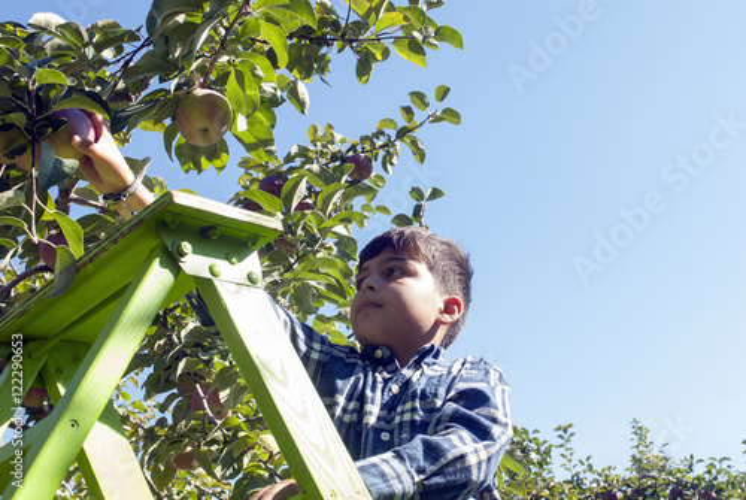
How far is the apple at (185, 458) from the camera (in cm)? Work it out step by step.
Edge pixels: (172, 461), (196, 461)
Physical size ≈ 7.6 cm
Size in pixels = 196 - 172 = 24 px
Focal length ≈ 700 px
Depth = focal length × physical size / size in pixels = 700 × 7.6 / 24 = 221.7 cm
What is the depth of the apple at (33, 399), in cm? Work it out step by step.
Edge pixels: (24, 397), (48, 397)
Physical size ≈ 6.9 cm
Size in pixels = 48 - 24 = 24 px
Depth = focal length × physical size / size in pixels = 700 × 6.9 / 24 = 201.2 cm
